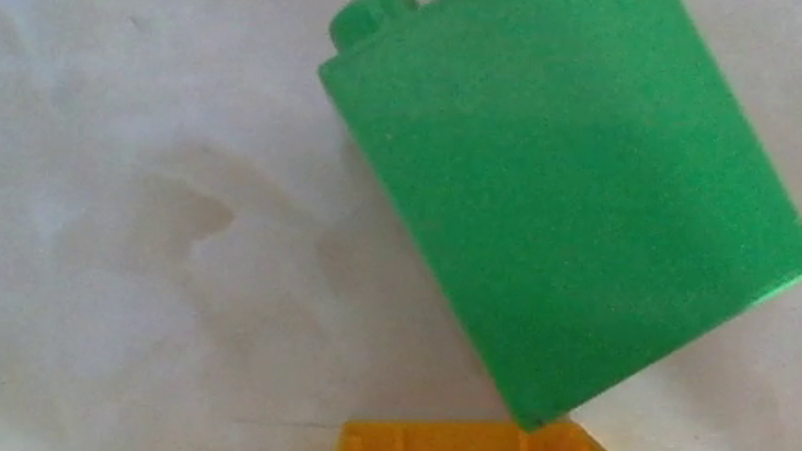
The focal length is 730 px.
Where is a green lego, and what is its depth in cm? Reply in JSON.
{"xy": [548, 125], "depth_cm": 6.5}
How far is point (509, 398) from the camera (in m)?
0.066
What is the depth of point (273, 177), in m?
0.096
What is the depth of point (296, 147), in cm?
9.6
